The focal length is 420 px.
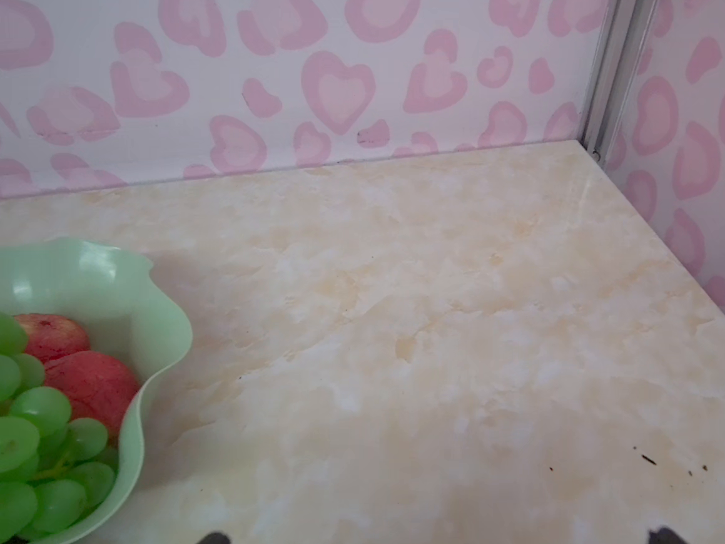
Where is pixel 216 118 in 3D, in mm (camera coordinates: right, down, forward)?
(-142, -143, 476)

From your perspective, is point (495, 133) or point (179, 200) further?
point (495, 133)

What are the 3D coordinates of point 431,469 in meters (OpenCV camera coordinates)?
(0.039, 0.105, 0.227)

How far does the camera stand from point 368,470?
9.12 inches

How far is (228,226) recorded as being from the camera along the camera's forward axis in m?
0.41

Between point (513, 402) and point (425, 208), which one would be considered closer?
point (513, 402)

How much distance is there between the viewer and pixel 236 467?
9.63 inches

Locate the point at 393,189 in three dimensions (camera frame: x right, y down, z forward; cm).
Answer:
(3.4, -7.6, 42.9)

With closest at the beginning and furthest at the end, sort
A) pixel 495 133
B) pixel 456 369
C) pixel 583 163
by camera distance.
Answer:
pixel 456 369 → pixel 583 163 → pixel 495 133

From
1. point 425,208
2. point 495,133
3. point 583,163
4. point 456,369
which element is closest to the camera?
point 456,369

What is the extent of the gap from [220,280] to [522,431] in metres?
0.25

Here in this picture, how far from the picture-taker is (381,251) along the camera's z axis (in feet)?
1.19

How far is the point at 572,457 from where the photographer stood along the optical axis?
0.715ft

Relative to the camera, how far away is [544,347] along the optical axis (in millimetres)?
273

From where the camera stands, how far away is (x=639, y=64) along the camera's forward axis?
423 mm

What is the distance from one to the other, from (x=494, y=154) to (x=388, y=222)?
161mm

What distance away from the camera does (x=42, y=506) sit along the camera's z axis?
18.6 cm

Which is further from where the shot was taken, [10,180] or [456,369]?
[10,180]

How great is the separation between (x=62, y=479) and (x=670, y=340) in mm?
353

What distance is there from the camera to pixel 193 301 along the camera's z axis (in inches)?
13.53

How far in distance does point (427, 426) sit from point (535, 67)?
0.39 meters

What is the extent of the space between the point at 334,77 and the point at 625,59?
0.31 metres

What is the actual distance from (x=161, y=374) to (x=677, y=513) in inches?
10.66
